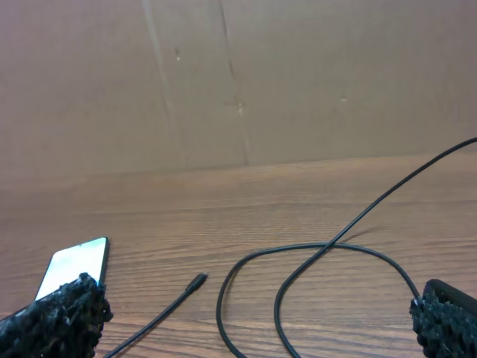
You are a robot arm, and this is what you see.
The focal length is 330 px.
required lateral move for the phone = Left
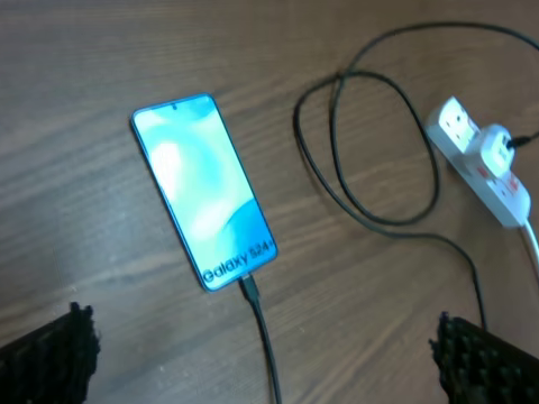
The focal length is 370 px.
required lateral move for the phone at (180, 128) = Left
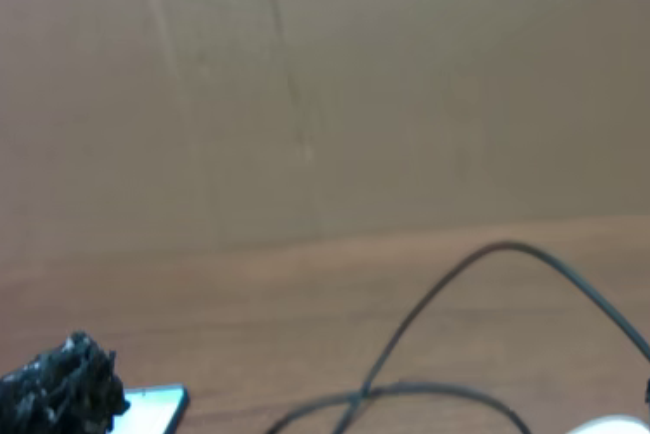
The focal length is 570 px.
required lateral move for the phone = Left
